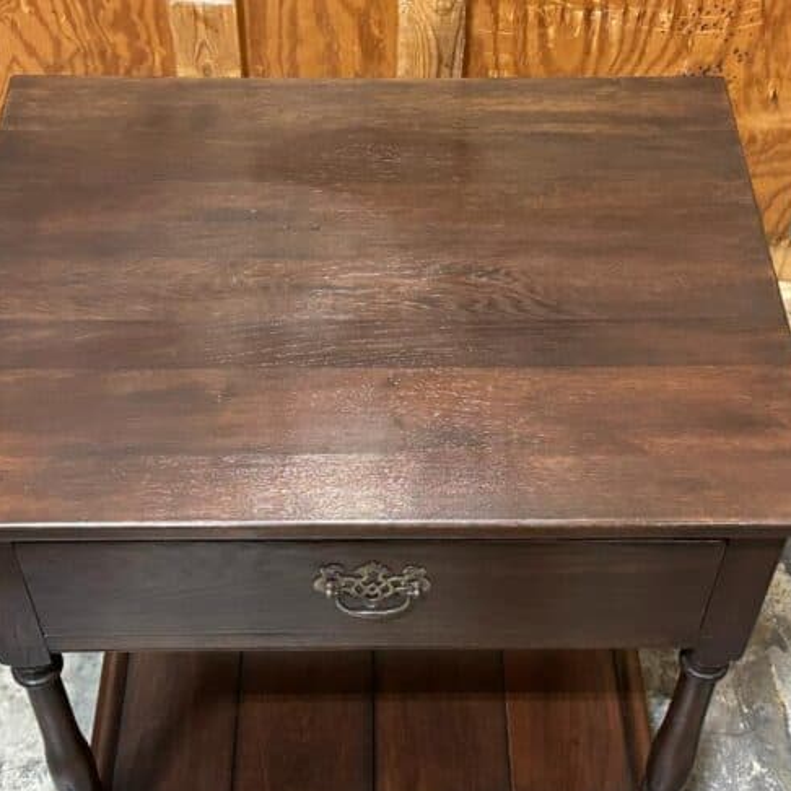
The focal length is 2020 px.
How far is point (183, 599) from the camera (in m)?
1.509
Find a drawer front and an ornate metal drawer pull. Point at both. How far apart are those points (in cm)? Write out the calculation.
Drawer front: pixel (368, 594), depth ≈ 150.4 cm
Ornate metal drawer pull: pixel (371, 589), depth ≈ 150.0 cm
Difference in the image plane ≈ 0.5 cm
Depth difference = 150.4 − 150.0 = 0.4 cm
Total distance = √(difference in the image plane² + depth difference²) = √(0.5² + 0.4²) = 0.6 cm
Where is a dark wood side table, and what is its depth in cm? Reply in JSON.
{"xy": [367, 456], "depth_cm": 146.8}
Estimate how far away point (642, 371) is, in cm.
152.6
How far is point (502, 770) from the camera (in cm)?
186.8
